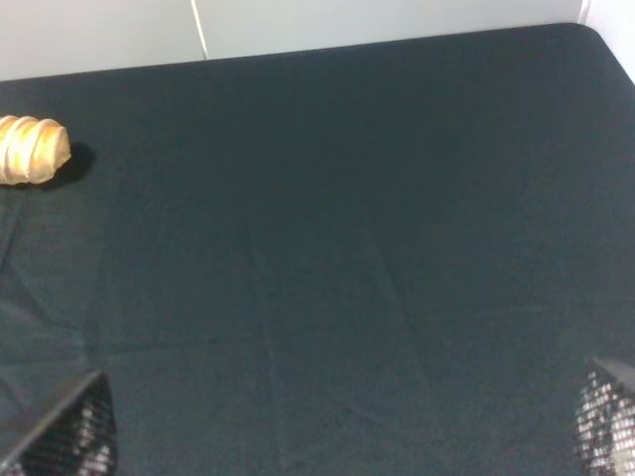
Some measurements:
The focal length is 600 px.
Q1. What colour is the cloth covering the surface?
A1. The cloth is a very dark, blue-green black.

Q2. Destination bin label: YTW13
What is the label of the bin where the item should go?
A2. YTW13

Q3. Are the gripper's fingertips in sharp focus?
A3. No, the fingertips at the bottom corners look blurry.

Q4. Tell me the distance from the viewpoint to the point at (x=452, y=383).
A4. Approximately 37.3 cm

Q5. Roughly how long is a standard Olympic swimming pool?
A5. An Olympic swimming pool is 50 metres long.

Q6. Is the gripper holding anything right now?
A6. No, the gripper is open and there is nothing between its fingers.

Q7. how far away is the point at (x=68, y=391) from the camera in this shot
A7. Approximately 9.8 cm

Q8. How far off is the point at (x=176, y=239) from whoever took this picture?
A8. Approximately 47.6 cm

